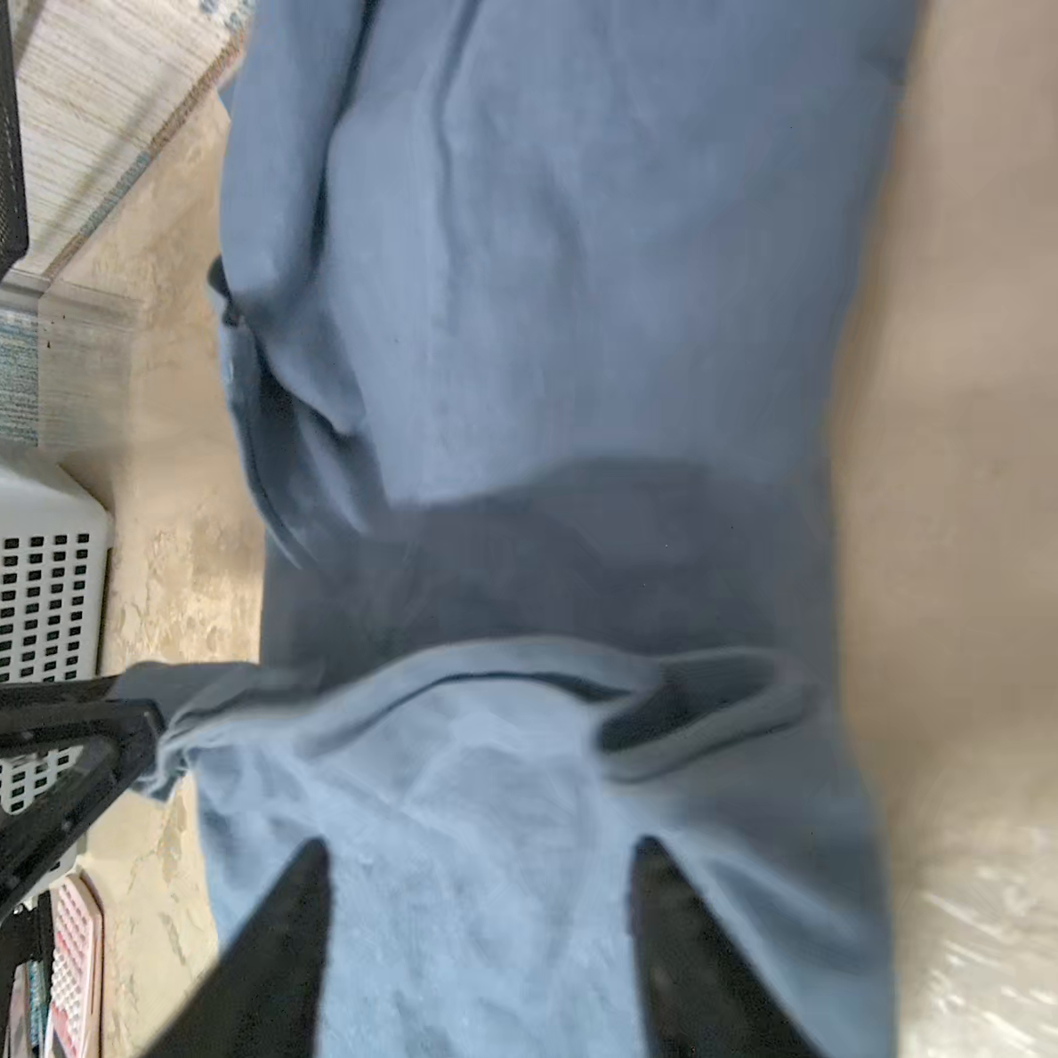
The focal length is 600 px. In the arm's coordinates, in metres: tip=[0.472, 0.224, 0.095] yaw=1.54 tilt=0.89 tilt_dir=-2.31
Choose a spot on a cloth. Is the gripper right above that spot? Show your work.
Cloth: pixel (558, 277)
Spot straight below the gripper: (676, 760)
Gap right in the picture ~ -0.015 m
Gap up in the picture ~ 0.110 m
Picture right, in the arm's axes = (cos(yaw), sin(yaw)) = (cos(1.54), sin(1.54)) = (0.031, 1.000)
Picture up, in the arm's axes = (-sin(yaw), cos(yaw)) = (-1.000, 0.031)
Move = gap right * picture right + gap up * picture up = -0.015 * (0.031, 1.000) + 0.110 * (-1.000, 0.031) = (-0.110, -0.012) m
Goal = tip + move = (0.472, 0.224) + (-0.110, -0.012) = (0.362, 0.212) m
Distance to move = sqrt((-0.110)**2 + (-0.012)**2) = 0.111 m
Lined up (within 0.02 m)? 0.111 >= 0.02, so no
